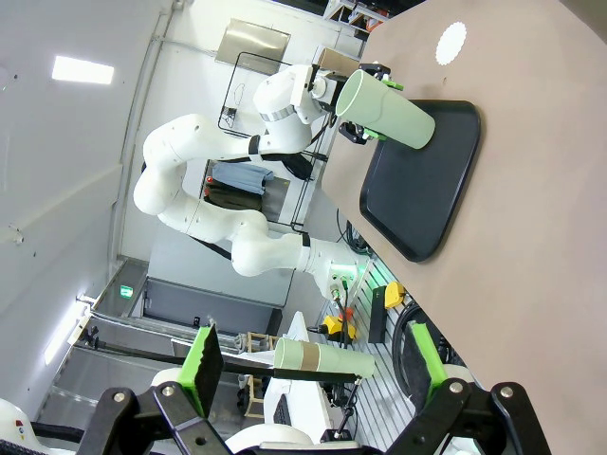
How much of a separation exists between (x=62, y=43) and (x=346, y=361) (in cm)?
296.9

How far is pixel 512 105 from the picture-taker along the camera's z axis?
371mm

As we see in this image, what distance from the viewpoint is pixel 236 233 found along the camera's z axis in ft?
3.137

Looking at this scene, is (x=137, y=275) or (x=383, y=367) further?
(x=137, y=275)

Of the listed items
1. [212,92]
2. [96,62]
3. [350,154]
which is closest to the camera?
[350,154]

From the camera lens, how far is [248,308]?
488.0 centimetres

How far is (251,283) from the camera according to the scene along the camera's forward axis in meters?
4.736

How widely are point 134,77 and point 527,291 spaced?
4369mm

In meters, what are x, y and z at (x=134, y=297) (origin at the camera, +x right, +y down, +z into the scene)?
(-2.365, 0.818, 4.256)

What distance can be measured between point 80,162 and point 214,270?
2350mm

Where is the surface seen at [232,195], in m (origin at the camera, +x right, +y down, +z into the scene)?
(-0.871, -0.490, 3.957)

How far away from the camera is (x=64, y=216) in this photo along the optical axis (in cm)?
272.0

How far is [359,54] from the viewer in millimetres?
3836

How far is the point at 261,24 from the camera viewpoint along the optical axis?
3.630 metres

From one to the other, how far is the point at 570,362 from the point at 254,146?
74.9cm

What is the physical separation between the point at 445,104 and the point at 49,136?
2989 millimetres

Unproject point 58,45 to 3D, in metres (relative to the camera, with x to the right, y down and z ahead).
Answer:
(-1.943, -1.504, 1.862)

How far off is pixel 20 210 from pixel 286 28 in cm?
350.3

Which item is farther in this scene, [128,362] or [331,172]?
[128,362]

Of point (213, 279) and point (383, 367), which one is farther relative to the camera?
point (213, 279)

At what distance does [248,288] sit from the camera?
4754 millimetres

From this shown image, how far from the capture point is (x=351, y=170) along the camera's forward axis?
92.0 centimetres

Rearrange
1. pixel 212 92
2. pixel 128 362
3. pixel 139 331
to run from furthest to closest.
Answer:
pixel 212 92 > pixel 139 331 > pixel 128 362
